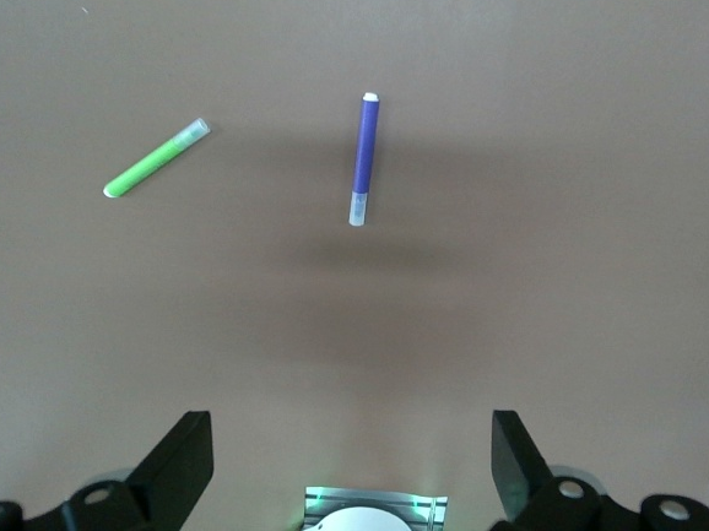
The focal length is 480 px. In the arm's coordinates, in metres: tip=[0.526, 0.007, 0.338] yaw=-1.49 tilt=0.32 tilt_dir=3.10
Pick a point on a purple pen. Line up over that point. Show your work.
Purple pen: at (364, 158)
Where the gripper would land: (385, 170)
Gap right in the image: about -0.020 m
Gap up in the image: about 0.014 m
Image right, in the arm's axes = (cos(yaw), sin(yaw)) = (cos(-1.49), sin(-1.49)) = (0.081, -0.997)
Image up, in the arm's axes = (-sin(yaw), cos(yaw)) = (0.997, 0.081)
Move = gap right * image right + gap up * image up = -0.020 * (0.081, -0.997) + 0.014 * (0.997, 0.081) = (0.012, 0.021) m
New position = tip + move = (0.526, 0.007) + (0.012, 0.021) = (0.538, 0.028) m
Distance to move = sqrt(0.012^2 + 0.021^2) = 0.024 m
Lined up already (within 0.02 m)? 0.024 >= 0.02, so no
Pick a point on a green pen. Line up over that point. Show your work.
Green pen: at (156, 158)
Where the gripper would land: (385, 170)
Gap right in the image: about -0.229 m
Gap up in the image: about 0.017 m
Image right, in the arm's axes = (cos(yaw), sin(yaw)) = (cos(-1.49), sin(-1.49)) = (0.081, -0.997)
Image up, in the arm's axes = (-sin(yaw), cos(yaw)) = (0.997, 0.081)
Move = gap right * image right + gap up * image up = -0.229 * (0.081, -0.997) + 0.017 * (0.997, 0.081) = (-0.002, 0.230) m
New position = tip + move = (0.526, 0.007) + (-0.002, 0.230) = (0.524, 0.237) m
Distance to move = sqrt((-0.002)^2 + 0.230^2) = 0.230 m
Lined up already (within 0.02 m)? 0.230 >= 0.02, so no
